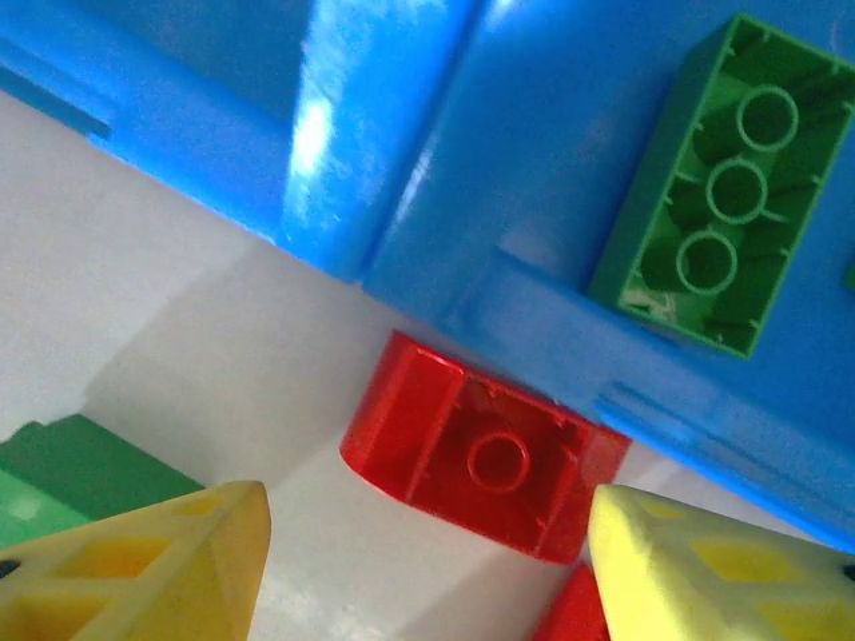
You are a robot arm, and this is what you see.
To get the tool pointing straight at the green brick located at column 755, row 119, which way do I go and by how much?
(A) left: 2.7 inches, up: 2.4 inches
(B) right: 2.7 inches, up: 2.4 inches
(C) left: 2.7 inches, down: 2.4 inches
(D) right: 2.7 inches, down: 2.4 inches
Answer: B
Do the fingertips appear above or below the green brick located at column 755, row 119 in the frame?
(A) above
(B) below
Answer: B
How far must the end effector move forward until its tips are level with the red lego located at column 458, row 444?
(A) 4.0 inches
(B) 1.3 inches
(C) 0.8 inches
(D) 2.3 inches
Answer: C
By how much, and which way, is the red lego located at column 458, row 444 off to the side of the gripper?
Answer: Right: 0.2 inches.
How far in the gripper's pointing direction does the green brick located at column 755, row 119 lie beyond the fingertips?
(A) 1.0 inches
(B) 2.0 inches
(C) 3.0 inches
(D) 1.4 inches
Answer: B
